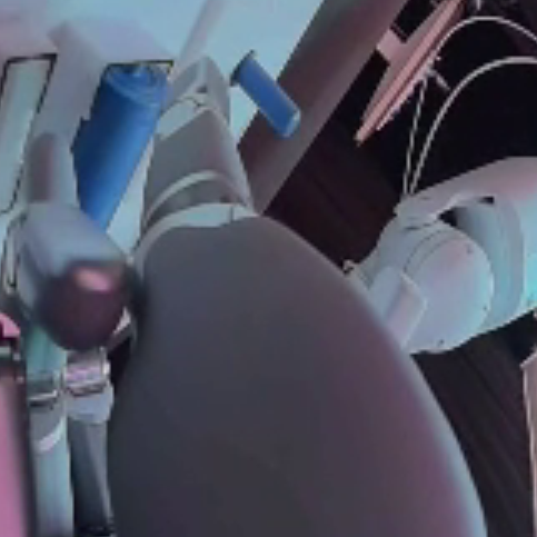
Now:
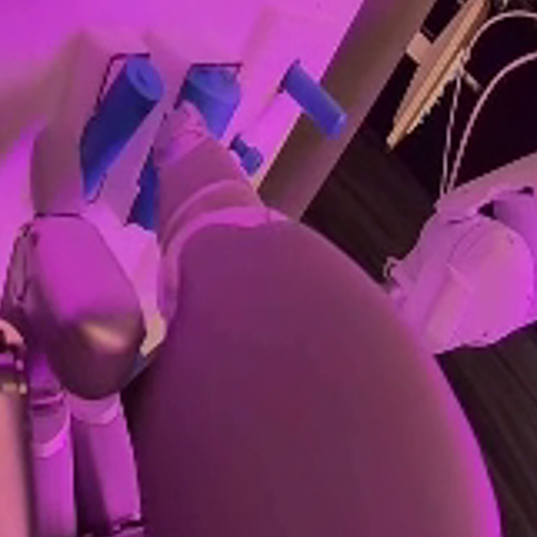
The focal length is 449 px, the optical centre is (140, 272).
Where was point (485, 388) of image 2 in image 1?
[443, 387]
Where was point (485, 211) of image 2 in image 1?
[445, 218]
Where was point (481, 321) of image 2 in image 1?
[438, 329]
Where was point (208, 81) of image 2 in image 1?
[129, 82]
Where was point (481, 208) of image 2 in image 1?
[442, 215]
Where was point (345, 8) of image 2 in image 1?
[306, 1]
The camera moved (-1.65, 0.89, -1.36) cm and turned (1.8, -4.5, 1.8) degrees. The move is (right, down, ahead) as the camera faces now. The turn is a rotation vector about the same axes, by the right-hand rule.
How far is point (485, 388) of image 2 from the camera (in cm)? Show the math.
In image 1: (443, 387)
Lens distortion: too large to triangulate
Depth by eye ≈ 154.5 cm
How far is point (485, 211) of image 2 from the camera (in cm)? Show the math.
In image 1: (445, 218)
Lens distortion: too large to triangulate
Depth by eye ≈ 33.4 cm
